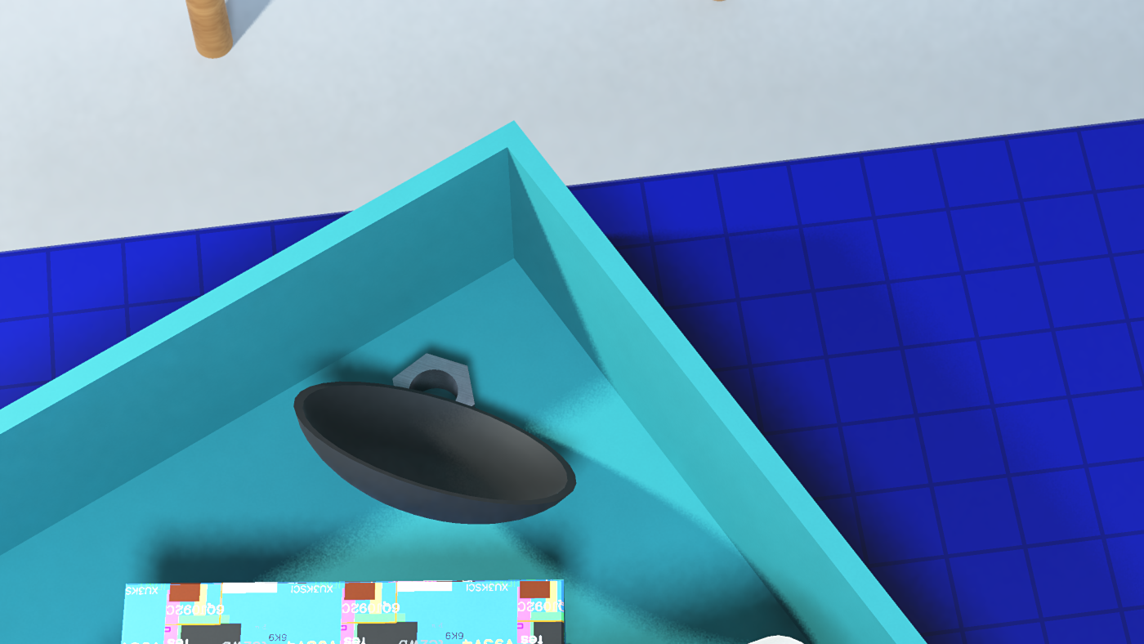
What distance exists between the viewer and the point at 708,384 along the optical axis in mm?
878

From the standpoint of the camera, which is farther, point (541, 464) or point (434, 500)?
point (541, 464)

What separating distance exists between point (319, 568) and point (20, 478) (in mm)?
102

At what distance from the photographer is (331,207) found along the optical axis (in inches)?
79.54

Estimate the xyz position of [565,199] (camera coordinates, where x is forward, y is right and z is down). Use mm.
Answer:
(912, -2, -40)

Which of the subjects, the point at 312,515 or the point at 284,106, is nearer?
the point at 312,515

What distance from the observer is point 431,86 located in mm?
2070

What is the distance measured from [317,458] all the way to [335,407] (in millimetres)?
38

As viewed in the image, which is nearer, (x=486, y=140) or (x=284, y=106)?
(x=486, y=140)

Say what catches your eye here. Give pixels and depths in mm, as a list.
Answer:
- bowl (431, 453): 927 mm

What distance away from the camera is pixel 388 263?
0.94 m

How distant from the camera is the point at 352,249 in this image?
914mm

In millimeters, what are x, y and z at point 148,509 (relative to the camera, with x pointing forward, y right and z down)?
(939, -142, 63)

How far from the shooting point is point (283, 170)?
2.04 m

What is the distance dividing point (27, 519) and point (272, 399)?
3.66 inches

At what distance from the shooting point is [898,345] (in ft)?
3.18

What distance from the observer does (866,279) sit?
98.3 cm

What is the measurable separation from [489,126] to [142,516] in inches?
44.76
